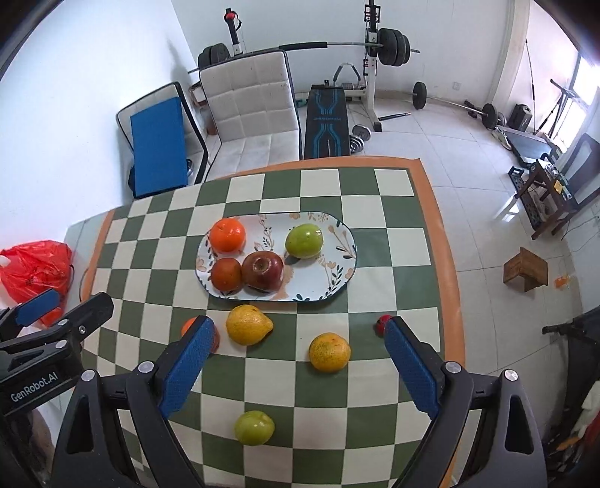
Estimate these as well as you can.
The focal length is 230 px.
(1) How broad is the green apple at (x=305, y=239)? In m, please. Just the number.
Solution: 0.058
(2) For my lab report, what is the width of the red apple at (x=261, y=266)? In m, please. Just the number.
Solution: 0.060
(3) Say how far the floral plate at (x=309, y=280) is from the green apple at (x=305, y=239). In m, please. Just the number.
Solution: 0.068
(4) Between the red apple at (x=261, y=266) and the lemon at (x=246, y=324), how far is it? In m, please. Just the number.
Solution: 0.086
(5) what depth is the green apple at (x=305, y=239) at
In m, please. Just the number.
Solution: 0.352
